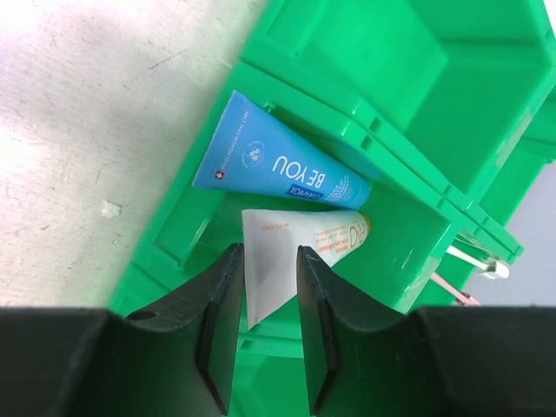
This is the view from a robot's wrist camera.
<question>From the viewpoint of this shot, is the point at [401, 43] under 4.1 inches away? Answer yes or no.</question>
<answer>No.</answer>
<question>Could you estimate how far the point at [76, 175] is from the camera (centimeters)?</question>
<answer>18</answer>
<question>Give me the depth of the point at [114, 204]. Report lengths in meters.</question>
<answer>0.19</answer>
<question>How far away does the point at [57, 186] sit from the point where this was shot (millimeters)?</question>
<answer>176</answer>
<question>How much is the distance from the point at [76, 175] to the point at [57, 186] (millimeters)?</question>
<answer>10</answer>
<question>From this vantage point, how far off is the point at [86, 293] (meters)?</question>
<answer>0.21</answer>
